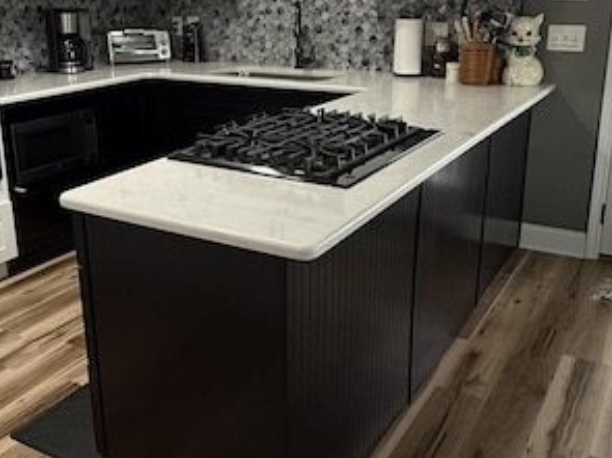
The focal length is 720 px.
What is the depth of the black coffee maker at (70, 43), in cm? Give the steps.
Edges: (64, 4), (70, 73)
Actual size ~ 40.2 cm
Size in pixels = sqrt((70 - 64)**2 + (73 - 4)**2) = 69 px
Distance = focal length * actual size / size in pixels = 720 * 40.2 / 69 = 419.5 cm
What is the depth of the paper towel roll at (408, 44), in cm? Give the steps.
Edges: (409, 18), (406, 77)
Actual size ~ 31.3 cm
Size in pixels = sqrt((409 - 406)**2 + (77 - 18)**2) = 59 px
Distance = focal length * actual size / size in pixels = 720 * 31.3 / 59 = 382.0 cm
